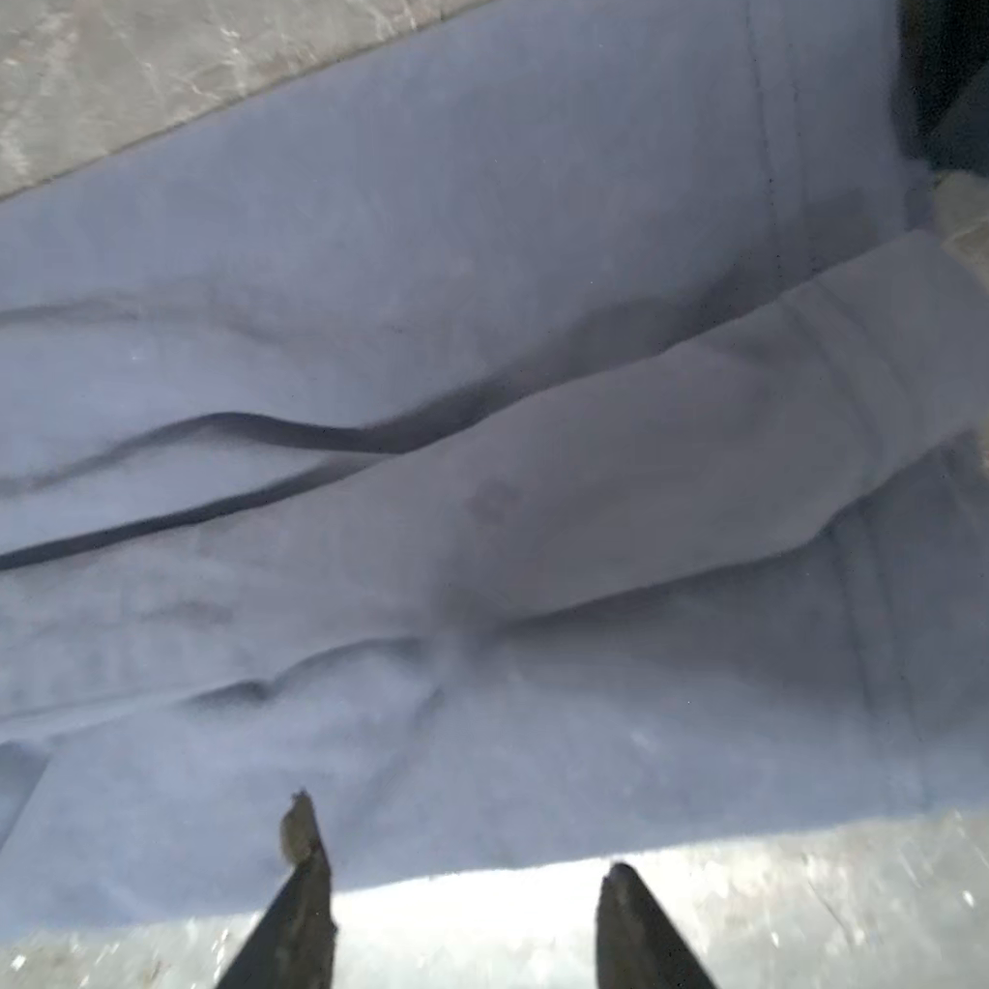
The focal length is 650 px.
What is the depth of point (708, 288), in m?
0.146
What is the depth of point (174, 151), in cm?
16.8
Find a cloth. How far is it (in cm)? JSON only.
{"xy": [715, 585], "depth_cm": 12.7}
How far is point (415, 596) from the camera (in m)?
0.139
